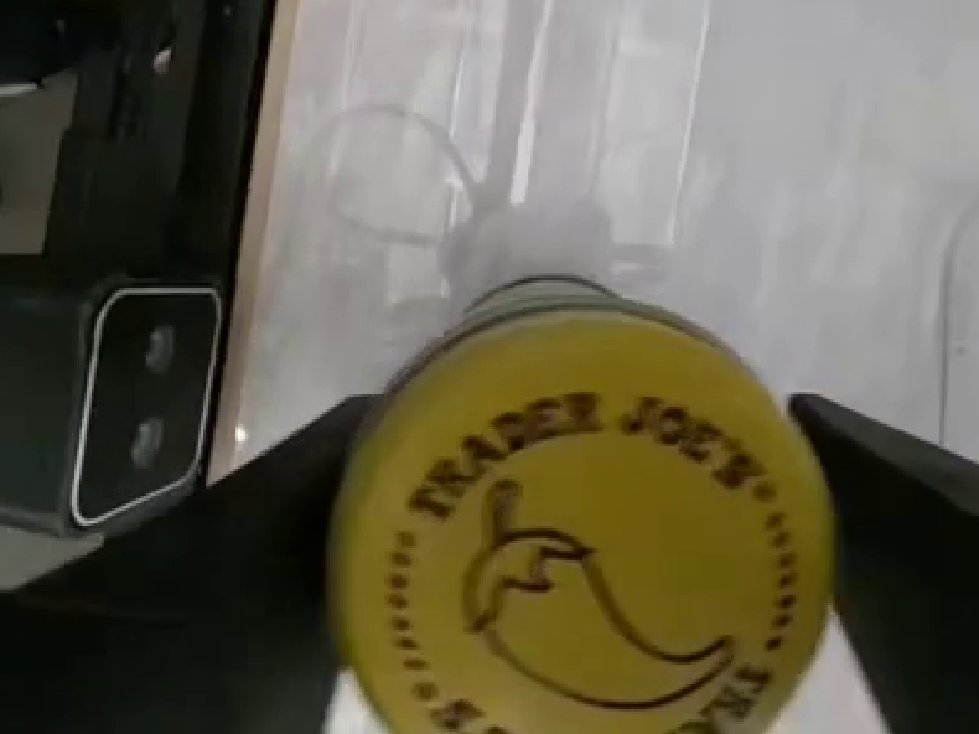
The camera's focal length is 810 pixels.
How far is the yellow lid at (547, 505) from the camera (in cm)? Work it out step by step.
True size ~ 4.7 cm
Opposite edges: (335, 505), (831, 505)
Size in the image = 831 - 335 = 496 px
Depth = focal length * true size / size in the image = 810 * 4.7 / 496 = 7.7 cm
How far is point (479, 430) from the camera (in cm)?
7.5
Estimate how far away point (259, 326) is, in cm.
19.5
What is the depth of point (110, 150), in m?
0.165
